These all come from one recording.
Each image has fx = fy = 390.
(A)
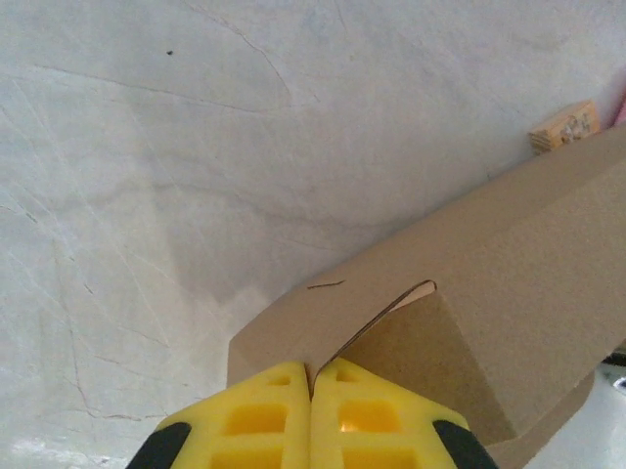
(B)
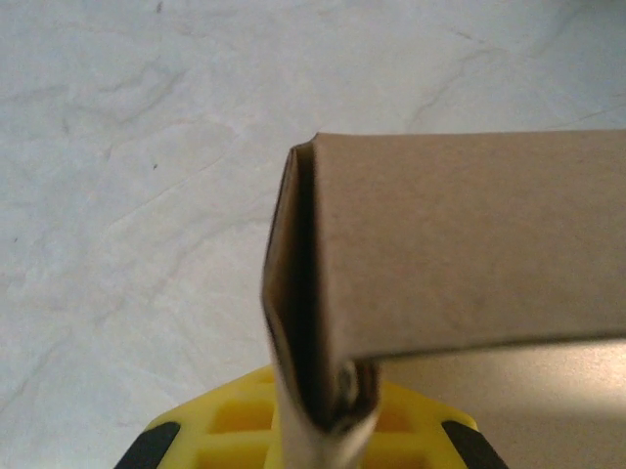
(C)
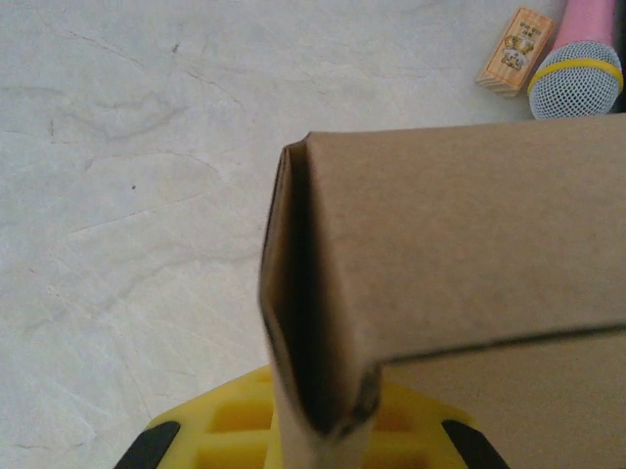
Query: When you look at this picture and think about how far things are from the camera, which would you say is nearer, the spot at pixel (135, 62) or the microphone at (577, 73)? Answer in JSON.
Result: {"value": "microphone at (577, 73)"}
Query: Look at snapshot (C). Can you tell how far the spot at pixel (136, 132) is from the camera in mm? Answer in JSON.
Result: {"value_mm": 291}
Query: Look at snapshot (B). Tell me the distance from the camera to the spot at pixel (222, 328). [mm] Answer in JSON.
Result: {"value_mm": 275}
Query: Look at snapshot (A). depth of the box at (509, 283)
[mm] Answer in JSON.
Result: {"value_mm": 133}
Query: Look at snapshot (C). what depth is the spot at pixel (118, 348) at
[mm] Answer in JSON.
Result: {"value_mm": 274}
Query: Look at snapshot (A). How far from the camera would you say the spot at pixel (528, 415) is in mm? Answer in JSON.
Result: {"value_mm": 130}
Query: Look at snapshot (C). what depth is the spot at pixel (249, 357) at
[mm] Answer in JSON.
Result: {"value_mm": 270}
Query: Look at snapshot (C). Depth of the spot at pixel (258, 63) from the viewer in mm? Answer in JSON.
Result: {"value_mm": 293}
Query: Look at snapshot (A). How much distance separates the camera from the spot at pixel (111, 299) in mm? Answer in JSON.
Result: {"value_mm": 182}
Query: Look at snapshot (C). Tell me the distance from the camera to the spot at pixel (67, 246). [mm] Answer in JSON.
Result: {"value_mm": 283}
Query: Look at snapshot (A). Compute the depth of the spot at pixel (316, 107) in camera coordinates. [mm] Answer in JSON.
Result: {"value_mm": 218}
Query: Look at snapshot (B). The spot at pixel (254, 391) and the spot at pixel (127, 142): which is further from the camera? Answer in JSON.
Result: {"value": "spot at pixel (127, 142)"}
